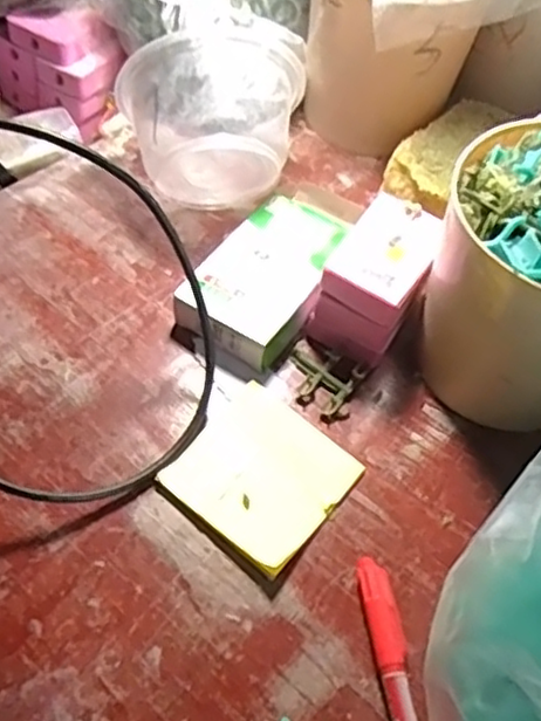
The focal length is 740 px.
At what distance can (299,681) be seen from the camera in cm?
32.0

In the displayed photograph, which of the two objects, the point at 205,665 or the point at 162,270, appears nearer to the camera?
the point at 205,665

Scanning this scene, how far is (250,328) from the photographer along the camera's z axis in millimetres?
394

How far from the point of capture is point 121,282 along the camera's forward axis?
432mm

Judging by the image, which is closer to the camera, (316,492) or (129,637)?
(129,637)

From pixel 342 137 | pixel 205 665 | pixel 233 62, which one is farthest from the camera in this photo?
pixel 342 137

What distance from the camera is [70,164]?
18.97 inches

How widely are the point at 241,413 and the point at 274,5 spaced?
0.934 ft

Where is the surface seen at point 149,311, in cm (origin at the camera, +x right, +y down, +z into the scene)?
(-7.0, -2.8, 42.3)

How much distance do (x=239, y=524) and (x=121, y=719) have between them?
98 millimetres

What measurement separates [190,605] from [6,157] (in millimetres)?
310

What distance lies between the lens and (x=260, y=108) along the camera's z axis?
1.395 feet

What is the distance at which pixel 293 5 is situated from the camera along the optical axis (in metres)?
0.501

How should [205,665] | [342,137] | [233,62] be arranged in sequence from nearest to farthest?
[205,665], [233,62], [342,137]

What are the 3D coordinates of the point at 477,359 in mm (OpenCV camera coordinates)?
(102, 0, 374)

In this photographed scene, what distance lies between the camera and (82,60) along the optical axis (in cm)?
49.1

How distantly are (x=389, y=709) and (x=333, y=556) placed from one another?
0.228 ft

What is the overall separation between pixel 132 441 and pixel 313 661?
0.445 feet

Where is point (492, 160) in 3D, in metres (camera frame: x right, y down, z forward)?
(0.102, -0.092, 0.346)

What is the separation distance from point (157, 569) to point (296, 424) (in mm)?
104

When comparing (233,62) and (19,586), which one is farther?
(233,62)

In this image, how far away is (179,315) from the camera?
16.31 inches

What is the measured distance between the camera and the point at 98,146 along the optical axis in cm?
49.7
